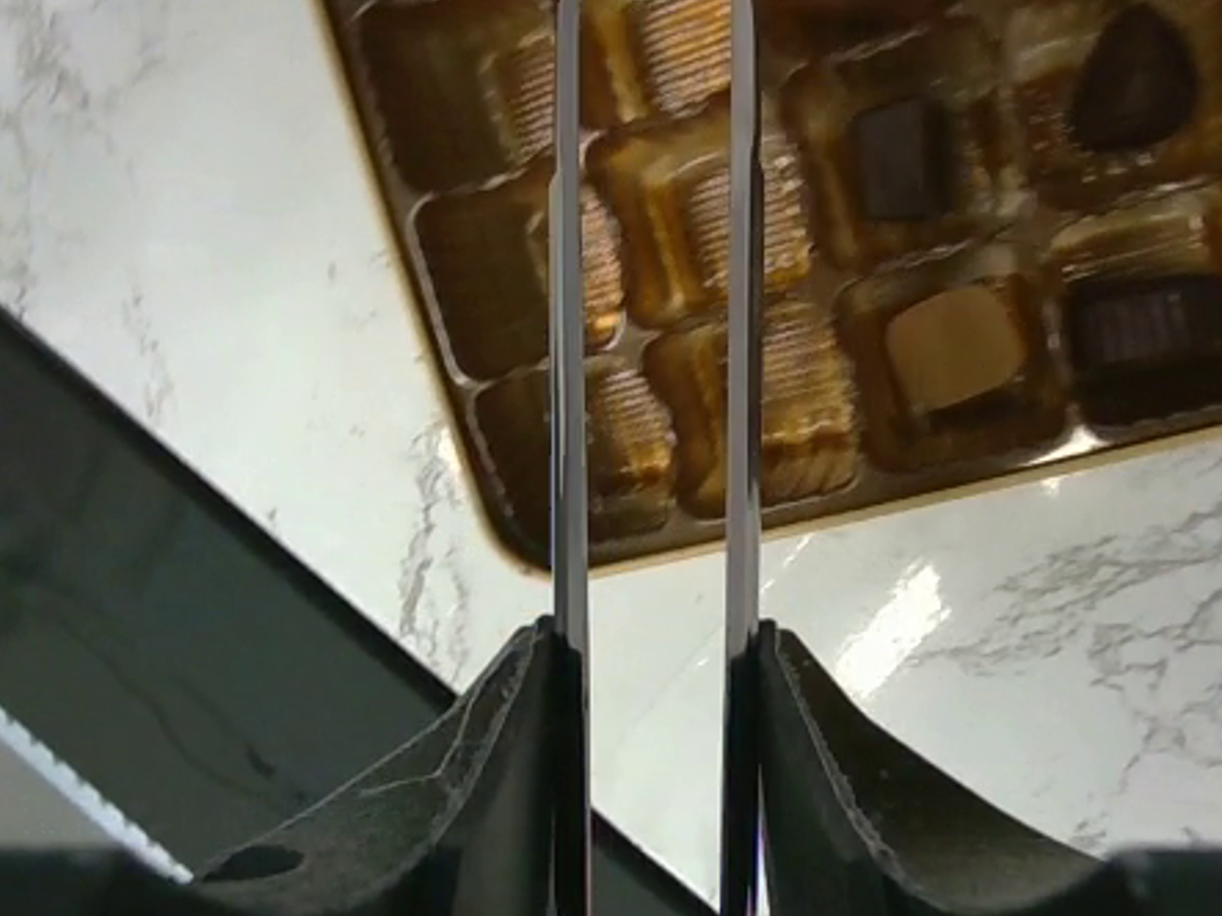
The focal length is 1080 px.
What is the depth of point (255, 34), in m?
0.294
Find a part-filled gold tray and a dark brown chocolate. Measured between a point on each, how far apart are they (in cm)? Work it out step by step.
Part-filled gold tray: at (1046, 252), depth ≈ 23.6 cm
Dark brown chocolate: at (1137, 78), depth ≈ 21.6 cm
Gap across the image ≈ 3.3 cm
Depth gap = 23.6 − 21.6 = 2.0 cm
Distance = √(gap across the image² + depth gap²) = √(3.3² + 2.0²) = 3.9 cm
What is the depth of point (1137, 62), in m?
0.215
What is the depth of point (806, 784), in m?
0.094
